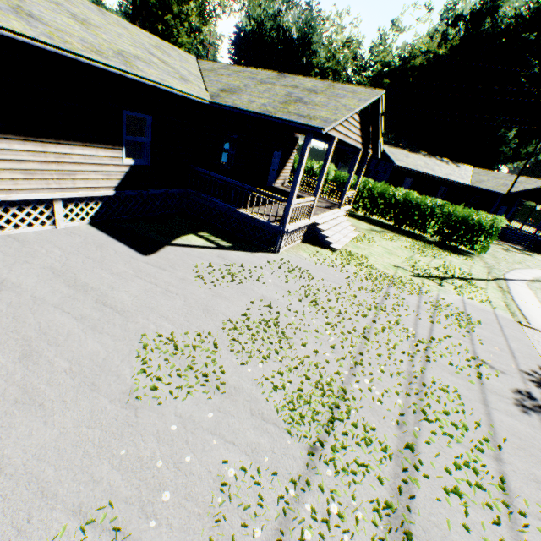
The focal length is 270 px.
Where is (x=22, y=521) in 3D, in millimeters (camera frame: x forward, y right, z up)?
(2682, -2460, -2485)

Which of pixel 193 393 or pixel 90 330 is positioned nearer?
pixel 193 393

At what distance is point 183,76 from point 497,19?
192 feet

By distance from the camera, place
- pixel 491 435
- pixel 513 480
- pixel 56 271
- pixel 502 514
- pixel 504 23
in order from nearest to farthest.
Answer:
pixel 502 514
pixel 513 480
pixel 491 435
pixel 56 271
pixel 504 23

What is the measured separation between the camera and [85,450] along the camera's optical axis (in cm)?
333

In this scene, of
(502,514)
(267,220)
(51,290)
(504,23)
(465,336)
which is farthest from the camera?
(504,23)

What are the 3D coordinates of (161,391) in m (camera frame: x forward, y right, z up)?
(4.25, -1.71, -1.91)

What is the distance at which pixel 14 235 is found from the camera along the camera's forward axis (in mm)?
7203

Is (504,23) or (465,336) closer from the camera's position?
(465,336)

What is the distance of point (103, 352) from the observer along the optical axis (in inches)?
183

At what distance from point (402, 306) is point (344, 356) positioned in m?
4.05

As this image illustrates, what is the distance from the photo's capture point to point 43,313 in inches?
200

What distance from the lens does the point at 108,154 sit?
844cm

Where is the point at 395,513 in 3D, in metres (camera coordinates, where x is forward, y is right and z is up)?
(3.53, 1.63, -3.17)

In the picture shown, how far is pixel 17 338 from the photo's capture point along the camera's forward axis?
4477mm

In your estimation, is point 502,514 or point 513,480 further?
point 513,480

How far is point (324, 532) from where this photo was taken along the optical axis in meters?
3.18

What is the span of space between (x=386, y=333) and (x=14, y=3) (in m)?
11.6

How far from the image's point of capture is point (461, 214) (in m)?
18.5

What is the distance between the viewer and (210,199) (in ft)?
36.5

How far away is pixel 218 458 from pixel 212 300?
3.68 meters

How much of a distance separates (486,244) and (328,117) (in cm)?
1647

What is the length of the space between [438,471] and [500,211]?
42.5 metres
